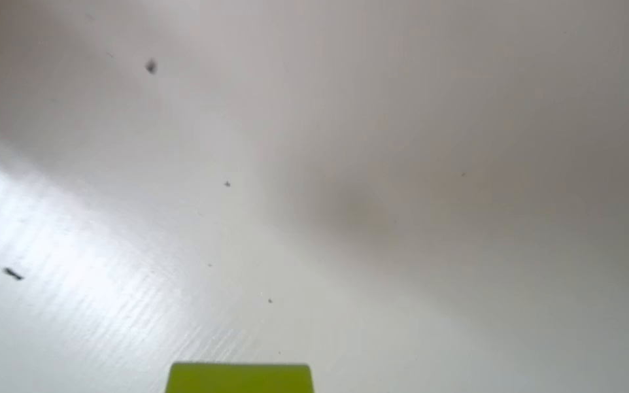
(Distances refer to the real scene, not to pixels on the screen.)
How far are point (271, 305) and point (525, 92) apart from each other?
11.8 centimetres

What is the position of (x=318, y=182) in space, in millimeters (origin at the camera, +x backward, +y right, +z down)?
(-167, 0, -5)

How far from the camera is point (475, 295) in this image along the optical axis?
191 millimetres

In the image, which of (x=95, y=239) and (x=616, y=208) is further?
(x=616, y=208)

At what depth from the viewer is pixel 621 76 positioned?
182 mm

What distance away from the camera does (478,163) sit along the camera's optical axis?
179 millimetres

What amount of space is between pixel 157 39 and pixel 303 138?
6.1 centimetres

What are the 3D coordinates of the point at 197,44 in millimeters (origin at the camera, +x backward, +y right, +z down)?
(-146, -41, -49)

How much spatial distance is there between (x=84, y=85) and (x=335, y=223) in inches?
4.05

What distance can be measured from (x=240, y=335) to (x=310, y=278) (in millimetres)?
36

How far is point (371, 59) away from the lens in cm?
16.1

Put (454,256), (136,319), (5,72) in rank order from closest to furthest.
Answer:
(5,72) < (136,319) < (454,256)

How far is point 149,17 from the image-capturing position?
14.1 centimetres

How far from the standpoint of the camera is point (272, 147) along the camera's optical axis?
16.0cm

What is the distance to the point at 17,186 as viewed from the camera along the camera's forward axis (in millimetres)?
143

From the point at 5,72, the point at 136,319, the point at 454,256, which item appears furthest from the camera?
the point at 454,256

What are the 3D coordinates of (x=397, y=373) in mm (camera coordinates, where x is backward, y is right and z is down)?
(-193, 32, 68)

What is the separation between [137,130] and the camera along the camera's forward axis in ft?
0.486

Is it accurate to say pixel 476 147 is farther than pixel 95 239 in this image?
Yes

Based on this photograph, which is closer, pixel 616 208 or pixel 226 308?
pixel 226 308

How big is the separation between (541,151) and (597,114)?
23mm

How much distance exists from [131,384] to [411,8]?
17.1cm

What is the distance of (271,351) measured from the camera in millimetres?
179
